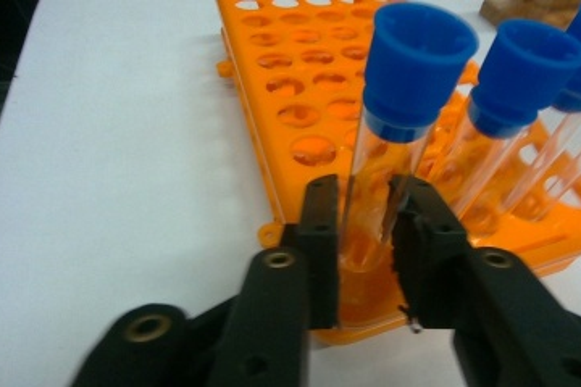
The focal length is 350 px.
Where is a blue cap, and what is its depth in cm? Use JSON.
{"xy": [410, 31], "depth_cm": 5.7}
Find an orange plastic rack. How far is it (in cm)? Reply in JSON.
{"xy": [297, 42], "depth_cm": 19.6}
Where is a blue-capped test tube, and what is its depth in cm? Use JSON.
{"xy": [438, 31], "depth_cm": 5.6}
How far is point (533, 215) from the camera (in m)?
0.126
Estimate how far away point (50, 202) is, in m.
0.172
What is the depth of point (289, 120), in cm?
15.2
